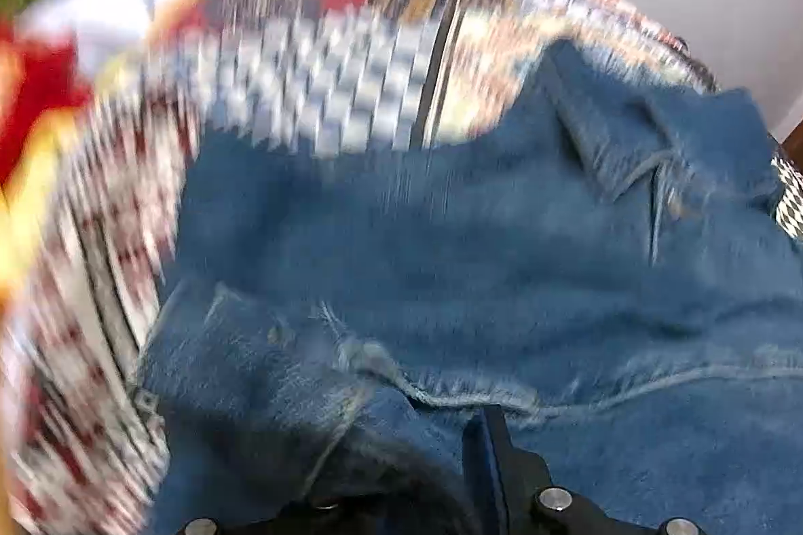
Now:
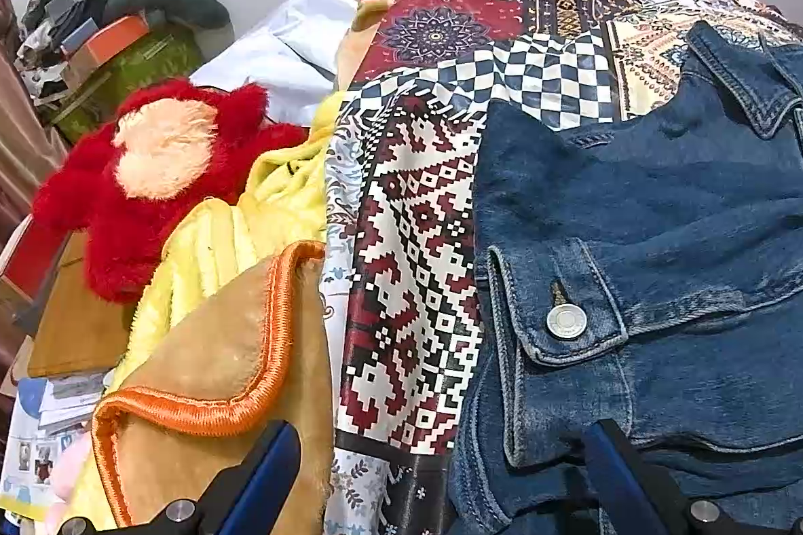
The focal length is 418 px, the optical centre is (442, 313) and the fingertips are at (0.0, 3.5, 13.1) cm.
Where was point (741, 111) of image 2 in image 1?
[580, 160]
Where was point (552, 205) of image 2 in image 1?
[262, 260]
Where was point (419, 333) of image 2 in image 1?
[108, 405]
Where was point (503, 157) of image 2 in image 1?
[201, 196]
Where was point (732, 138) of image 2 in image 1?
[555, 192]
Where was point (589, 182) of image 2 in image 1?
[327, 232]
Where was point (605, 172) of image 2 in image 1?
[356, 220]
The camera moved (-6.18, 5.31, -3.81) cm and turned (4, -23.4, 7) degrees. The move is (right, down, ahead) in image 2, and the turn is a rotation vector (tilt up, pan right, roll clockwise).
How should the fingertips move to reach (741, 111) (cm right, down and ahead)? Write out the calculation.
Same point in image 1: (580, 160)
Lens distortion: too large to triangulate
Depth by eye ≈ 19.9 cm
Right of the camera ≈ 19.8 cm
Down from the camera ≈ -13.4 cm
Offset = (right, down, depth) - fingertips = (19.8, -13.4, 19.9) - (0.0, 3.5, 13.1) = (19.8, -16.9, 6.8) cm
Between the fingers? no
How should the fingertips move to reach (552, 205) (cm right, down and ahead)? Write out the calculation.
Same point in image 1: (262, 260)
Lens distortion: too large to triangulate
Depth by eye ≈ 20.5 cm
Right of the camera ≈ 5.6 cm
Down from the camera ≈ -5.6 cm
Offset = (right, down, depth) - fingertips = (5.6, -5.6, 20.5) - (0.0, 3.5, 13.1) = (5.6, -9.1, 7.4) cm
Between the fingers? no
